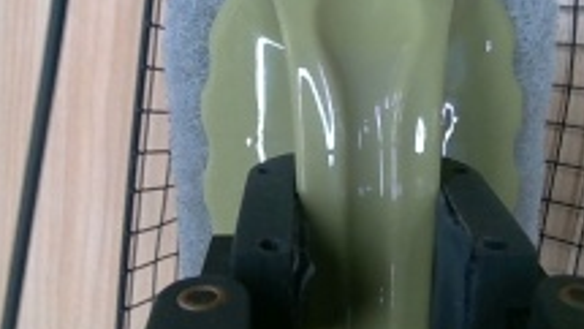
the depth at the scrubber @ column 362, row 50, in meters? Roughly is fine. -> 0.09 meters
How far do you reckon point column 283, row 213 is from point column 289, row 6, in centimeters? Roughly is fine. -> 3 centimeters
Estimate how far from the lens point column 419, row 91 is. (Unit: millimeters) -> 86 millimeters
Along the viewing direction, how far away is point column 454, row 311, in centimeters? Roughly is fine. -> 8 centimeters
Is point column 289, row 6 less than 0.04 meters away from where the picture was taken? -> no
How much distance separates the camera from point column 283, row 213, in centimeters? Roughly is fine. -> 8 centimeters
